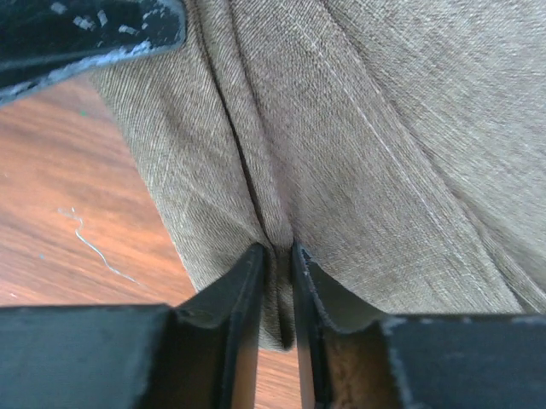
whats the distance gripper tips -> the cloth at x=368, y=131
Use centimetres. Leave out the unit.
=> 6.5
